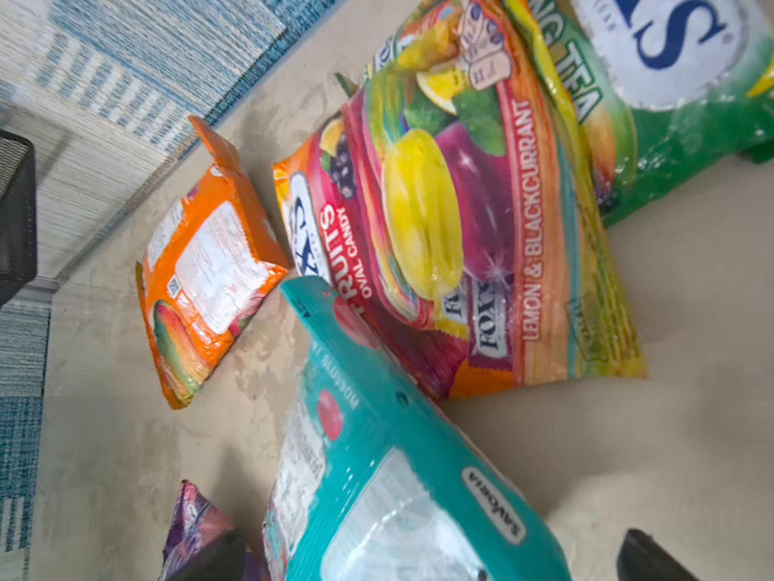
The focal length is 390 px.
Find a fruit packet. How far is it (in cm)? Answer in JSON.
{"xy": [215, 262], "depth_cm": 24.2}
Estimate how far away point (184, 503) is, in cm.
23.6
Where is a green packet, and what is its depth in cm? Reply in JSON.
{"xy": [689, 86], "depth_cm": 10.9}
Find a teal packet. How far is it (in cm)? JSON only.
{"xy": [404, 539], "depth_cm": 11.9}
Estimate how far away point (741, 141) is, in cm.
10.9
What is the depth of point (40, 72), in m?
0.314
